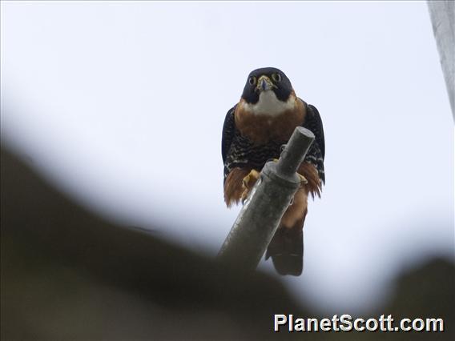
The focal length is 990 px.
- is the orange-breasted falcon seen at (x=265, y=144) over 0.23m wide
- No
